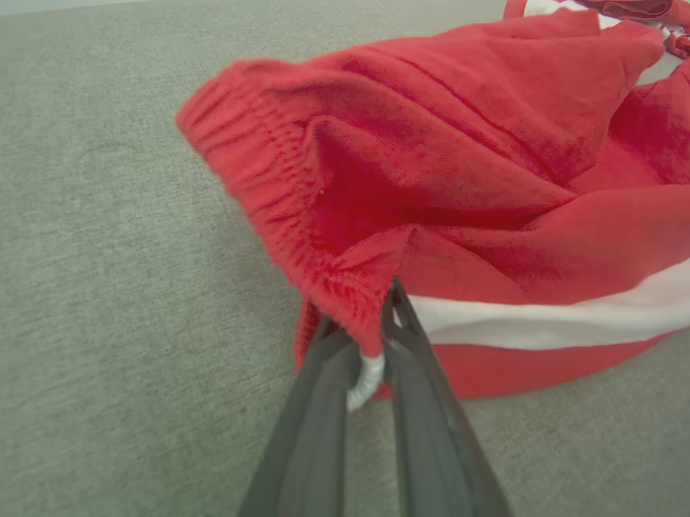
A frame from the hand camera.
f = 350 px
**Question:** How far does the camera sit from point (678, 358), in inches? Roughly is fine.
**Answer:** 5 in

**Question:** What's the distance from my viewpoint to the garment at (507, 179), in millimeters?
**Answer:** 112 mm

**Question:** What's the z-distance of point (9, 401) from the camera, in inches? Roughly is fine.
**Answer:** 4 in

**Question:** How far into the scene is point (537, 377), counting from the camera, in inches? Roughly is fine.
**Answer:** 5 in

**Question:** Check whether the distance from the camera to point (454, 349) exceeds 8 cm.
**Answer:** yes

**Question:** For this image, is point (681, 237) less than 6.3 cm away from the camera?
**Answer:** no

